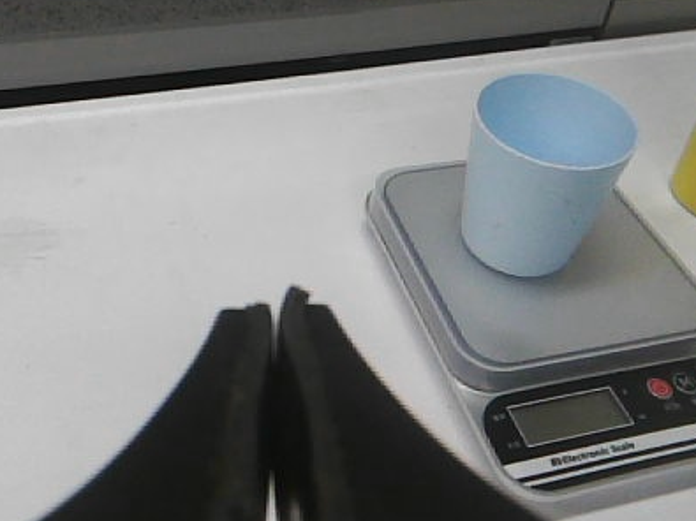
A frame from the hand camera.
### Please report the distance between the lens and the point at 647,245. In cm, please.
48.2 cm

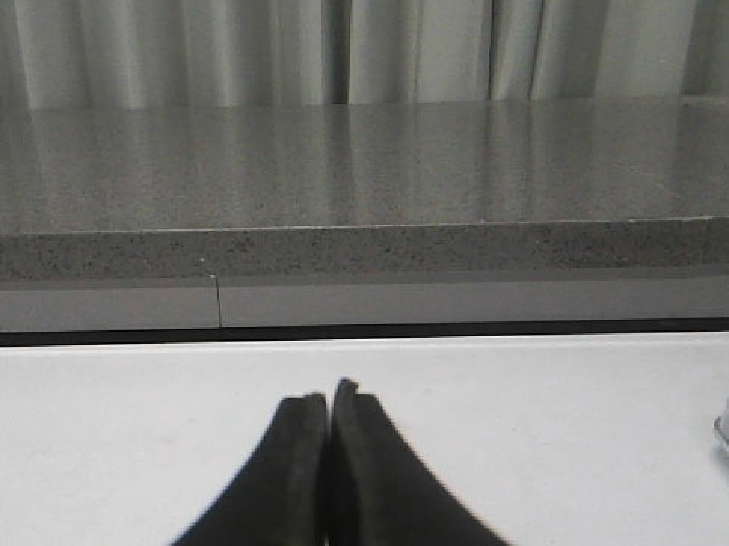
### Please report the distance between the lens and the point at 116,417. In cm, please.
48.7 cm

